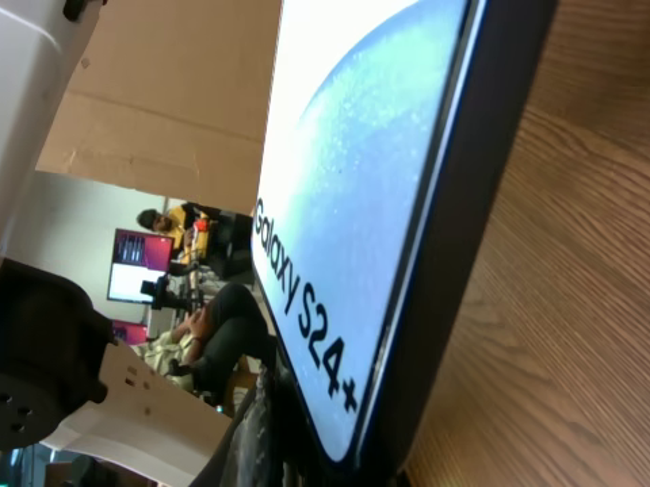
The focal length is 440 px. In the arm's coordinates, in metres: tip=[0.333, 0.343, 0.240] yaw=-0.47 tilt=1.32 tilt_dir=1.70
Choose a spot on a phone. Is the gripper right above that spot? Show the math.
Phone: at (359, 306)
Spot straight below the gripper: right of the picture
Gap right in the picture ≈ 0.046 m (measured parallel to the ground, though from here the point appears left of the landing spot)
Gap up in the picture ≈ 0.004 m
Picture right, in the arm's axes = (cos(yaw), sin(yaw)) = (cos(-0.47), sin(-0.47)) = (0.892, -0.453)
Picture up, in the arm's axes = (-sin(yaw), cos(yaw)) = (0.453, 0.892)
Move = gap right * picture right + gap up * picture up = 0.046 * (0.892, -0.453) + 0.004 * (0.453, 0.892) = (0.043, -0.017) m
Goal = tip + move = (0.333, 0.343) + (0.043, -0.017) = (0.376, 0.326) m
Length of the move = sqrt(0.043^2 + (-0.017)^2) = 0.046 m
Lined up (within 0.02 m)? 0.046 >= 0.02, so no
